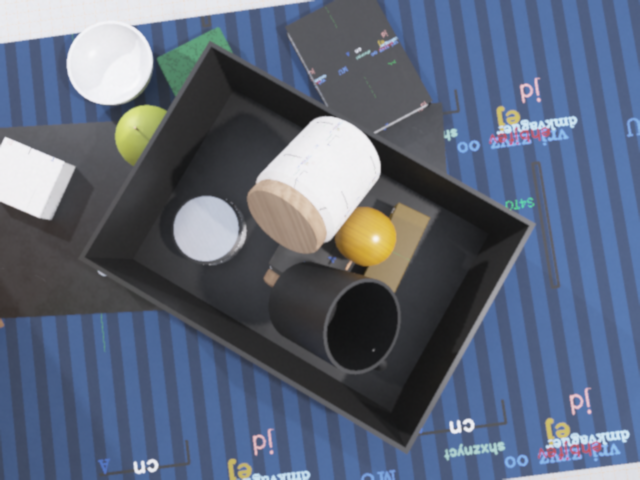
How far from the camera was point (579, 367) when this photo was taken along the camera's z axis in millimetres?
572

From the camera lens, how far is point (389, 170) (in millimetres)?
554

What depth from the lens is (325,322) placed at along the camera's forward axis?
38.1 centimetres

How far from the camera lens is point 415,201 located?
583mm

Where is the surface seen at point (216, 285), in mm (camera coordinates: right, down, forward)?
(-130, 57, 582)

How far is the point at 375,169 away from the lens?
1.458 ft

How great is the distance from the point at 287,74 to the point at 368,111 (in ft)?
0.39

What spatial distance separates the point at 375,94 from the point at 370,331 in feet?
0.97

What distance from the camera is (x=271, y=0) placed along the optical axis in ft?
4.73

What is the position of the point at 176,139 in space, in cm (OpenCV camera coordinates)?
(-16.0, -11.2, 51.9)

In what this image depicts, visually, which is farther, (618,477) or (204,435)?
(618,477)

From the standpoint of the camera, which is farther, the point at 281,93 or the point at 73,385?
the point at 73,385

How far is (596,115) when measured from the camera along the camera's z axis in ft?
1.93

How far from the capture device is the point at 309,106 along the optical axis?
0.49 m

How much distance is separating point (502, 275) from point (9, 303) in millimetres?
589

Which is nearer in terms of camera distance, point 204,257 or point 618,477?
point 204,257

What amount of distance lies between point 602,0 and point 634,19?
0.05 metres

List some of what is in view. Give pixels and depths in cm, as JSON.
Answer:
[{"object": "box", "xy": [32, 179], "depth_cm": 56.9}, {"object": "bowl", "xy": [110, 63], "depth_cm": 60.0}]
